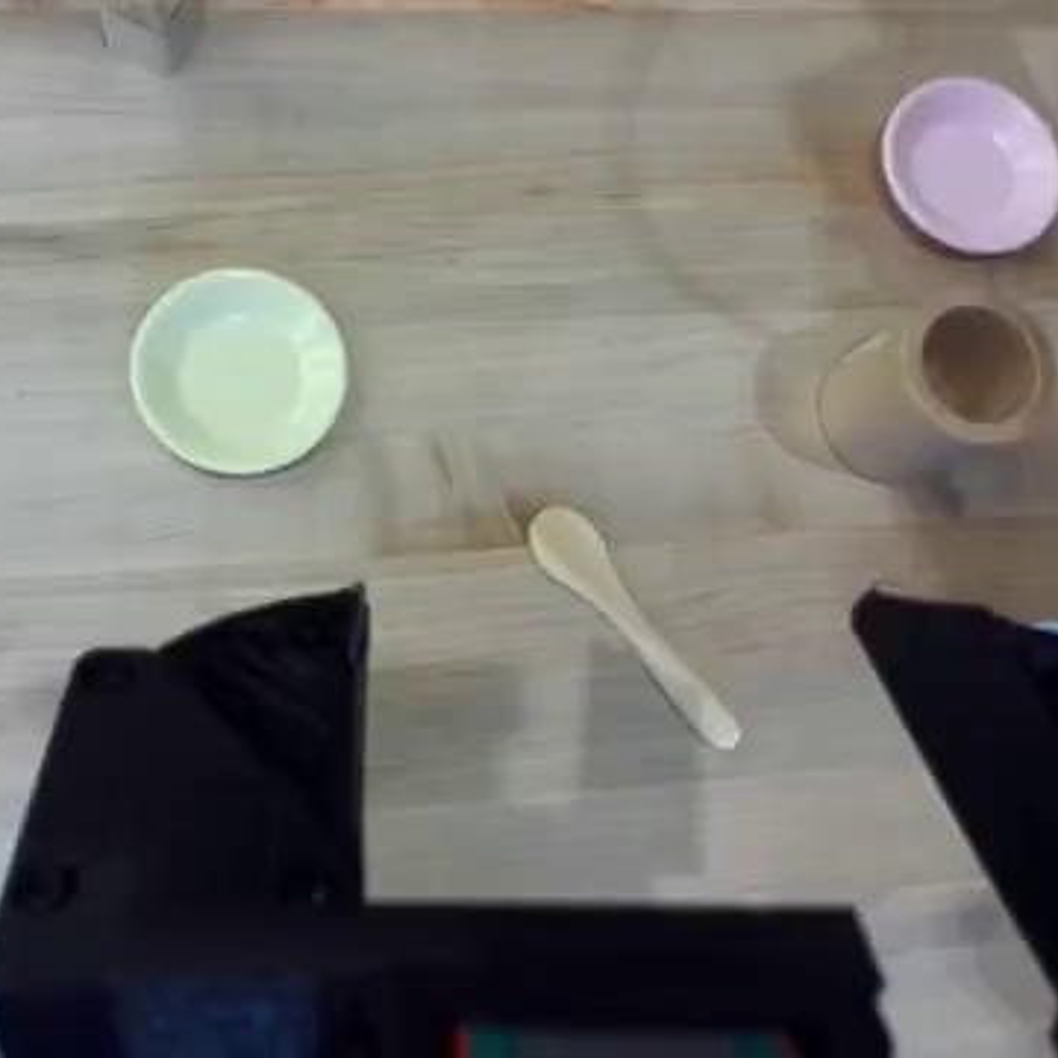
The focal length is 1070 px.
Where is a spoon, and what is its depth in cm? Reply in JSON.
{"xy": [562, 533], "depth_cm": 40.4}
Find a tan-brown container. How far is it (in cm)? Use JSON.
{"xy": [941, 386], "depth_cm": 40.8}
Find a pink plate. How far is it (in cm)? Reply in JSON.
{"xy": [965, 151], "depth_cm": 45.4}
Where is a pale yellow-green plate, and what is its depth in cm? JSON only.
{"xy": [242, 362], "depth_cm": 40.5}
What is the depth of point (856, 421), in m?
0.410
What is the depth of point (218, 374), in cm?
40.3
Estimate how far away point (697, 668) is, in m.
0.405
